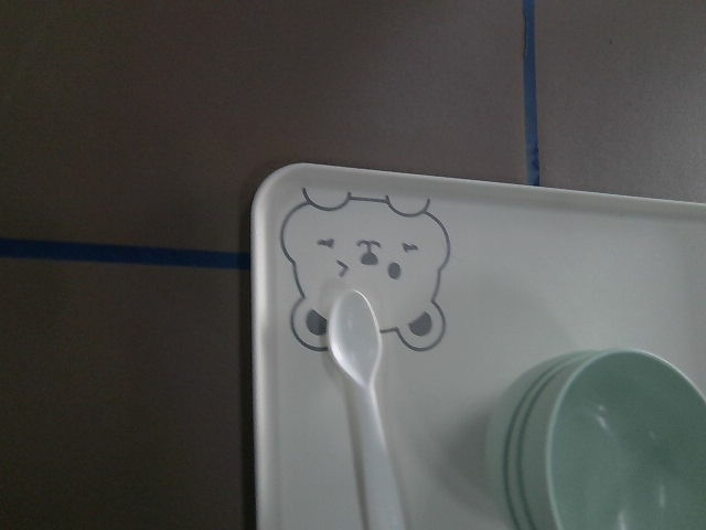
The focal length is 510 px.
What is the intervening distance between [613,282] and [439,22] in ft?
0.74

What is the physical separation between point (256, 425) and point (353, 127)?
0.20m

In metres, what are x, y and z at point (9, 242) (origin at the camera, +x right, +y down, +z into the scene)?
(-0.186, -0.014, 0.276)

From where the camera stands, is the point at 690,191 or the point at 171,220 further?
the point at 690,191

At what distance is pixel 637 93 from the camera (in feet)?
1.32

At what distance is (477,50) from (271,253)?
0.21 meters

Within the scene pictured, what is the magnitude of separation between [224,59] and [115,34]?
0.208 ft

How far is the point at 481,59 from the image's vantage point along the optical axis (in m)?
0.37

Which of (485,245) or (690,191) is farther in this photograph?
(690,191)

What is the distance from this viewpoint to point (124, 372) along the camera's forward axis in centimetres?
28.4

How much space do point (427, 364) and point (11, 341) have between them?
238mm

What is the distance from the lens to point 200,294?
0.984ft

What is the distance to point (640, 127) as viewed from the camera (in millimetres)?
400

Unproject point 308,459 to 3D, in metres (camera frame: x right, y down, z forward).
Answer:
(-0.027, 0.114, 0.305)

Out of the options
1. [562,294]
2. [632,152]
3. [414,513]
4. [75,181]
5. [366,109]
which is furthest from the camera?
[632,152]

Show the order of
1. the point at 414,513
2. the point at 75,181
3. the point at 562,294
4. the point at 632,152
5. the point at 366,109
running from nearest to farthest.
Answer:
the point at 75,181, the point at 414,513, the point at 366,109, the point at 562,294, the point at 632,152

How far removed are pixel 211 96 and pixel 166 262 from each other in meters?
0.10

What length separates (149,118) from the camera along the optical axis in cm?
30.3

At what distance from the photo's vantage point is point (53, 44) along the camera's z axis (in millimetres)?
293

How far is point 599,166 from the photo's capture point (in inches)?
15.18

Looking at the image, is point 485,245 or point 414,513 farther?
point 485,245

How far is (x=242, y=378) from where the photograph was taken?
0.981ft

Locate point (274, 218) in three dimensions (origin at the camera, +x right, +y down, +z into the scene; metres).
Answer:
(-0.049, -0.031, 0.315)
